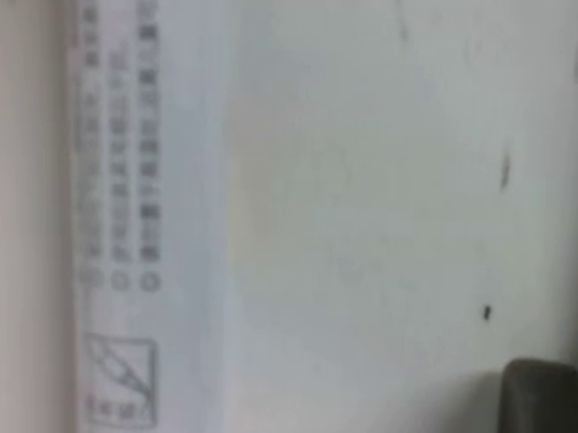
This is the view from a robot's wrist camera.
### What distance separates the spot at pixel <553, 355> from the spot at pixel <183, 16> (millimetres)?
54

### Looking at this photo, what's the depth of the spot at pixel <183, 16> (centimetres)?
10.3

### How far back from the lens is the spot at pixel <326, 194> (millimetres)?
115

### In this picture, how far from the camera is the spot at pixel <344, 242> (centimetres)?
11.6

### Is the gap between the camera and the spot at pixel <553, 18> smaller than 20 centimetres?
yes

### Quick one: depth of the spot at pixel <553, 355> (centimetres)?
11.9

